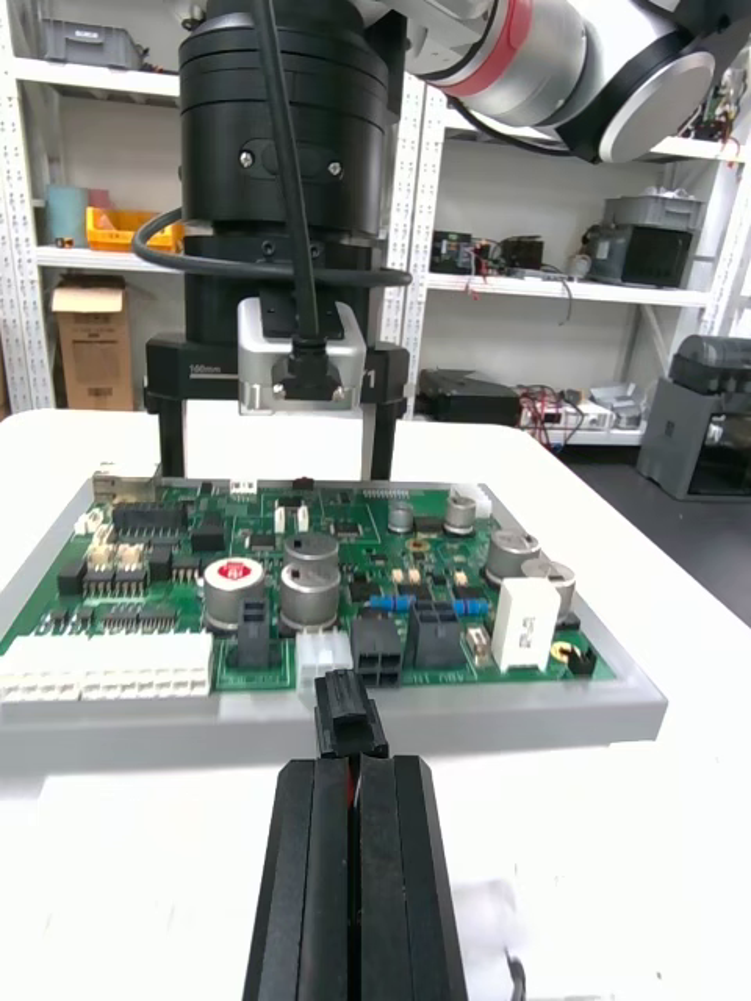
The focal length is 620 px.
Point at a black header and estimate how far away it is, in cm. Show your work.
Pixel: (376, 645)
Edge pixels: (376, 613), (376, 685)
Span in pixels = 685 - 613 = 72 px
Actual span ~ 2.0 cm
Depth = focal length * actual span / span in pixels = 620 * 2.0 / 72 = 17.2 cm
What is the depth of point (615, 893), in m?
0.274
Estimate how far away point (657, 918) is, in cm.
26.7
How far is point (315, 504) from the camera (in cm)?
27.5
